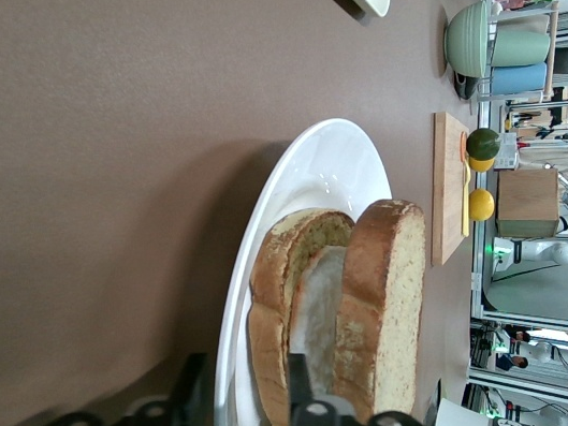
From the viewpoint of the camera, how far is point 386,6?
33.9 cm

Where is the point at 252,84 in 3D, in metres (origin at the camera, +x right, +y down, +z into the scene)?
(-0.015, -0.063, 0.203)

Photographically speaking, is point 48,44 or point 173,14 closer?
point 48,44

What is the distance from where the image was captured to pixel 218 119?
0.593ft

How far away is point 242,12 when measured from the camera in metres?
0.19

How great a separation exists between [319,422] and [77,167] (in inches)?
3.95

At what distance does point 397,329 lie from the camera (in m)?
0.20

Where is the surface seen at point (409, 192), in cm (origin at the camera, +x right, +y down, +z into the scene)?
(15.1, -2.5, 50.5)

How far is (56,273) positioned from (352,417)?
3.77 inches

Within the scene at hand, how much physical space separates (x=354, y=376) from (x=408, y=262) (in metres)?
0.07

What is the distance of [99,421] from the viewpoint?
11.0 cm

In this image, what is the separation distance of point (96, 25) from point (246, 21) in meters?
0.09

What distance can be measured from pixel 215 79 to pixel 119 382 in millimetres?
124

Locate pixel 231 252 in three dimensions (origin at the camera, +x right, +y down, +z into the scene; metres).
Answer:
(-0.024, 0.018, 0.192)

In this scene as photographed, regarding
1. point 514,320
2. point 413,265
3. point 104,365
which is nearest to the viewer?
point 104,365

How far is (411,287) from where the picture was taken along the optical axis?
0.22 metres

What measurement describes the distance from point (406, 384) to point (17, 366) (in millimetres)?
194

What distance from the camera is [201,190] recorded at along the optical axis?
0.564 ft

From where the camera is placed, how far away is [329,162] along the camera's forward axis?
0.23 m

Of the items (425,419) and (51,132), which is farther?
(425,419)

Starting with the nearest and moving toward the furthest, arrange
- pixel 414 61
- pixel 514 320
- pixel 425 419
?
1. pixel 414 61
2. pixel 425 419
3. pixel 514 320

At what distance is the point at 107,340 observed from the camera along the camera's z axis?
13.4 cm

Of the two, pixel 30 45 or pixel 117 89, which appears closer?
pixel 30 45
